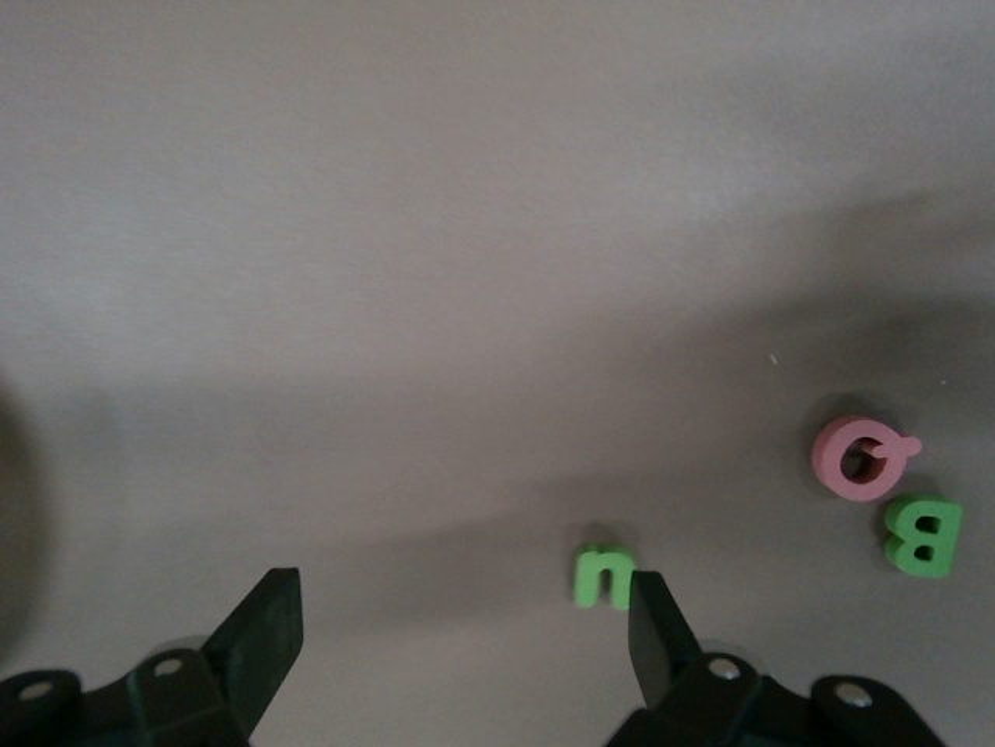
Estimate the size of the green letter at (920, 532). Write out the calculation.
True size: about 3.3 cm
Edge pixels: (915, 575), (926, 495)
Apparent size = sqrt((926 - 915)^2 + (575 - 495)^2) = 81 px
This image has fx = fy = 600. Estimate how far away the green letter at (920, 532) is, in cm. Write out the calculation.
Distance = focal length * true size / apparent size = 600 * 3.3 / 81 = 24.4 cm
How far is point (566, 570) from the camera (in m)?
0.24
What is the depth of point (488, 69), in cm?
21.8
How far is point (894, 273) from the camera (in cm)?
22.8
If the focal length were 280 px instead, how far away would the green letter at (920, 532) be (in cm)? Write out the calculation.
Distance = focal length * true size / apparent size = 280 * 3.3 / 81 = 11.4 cm
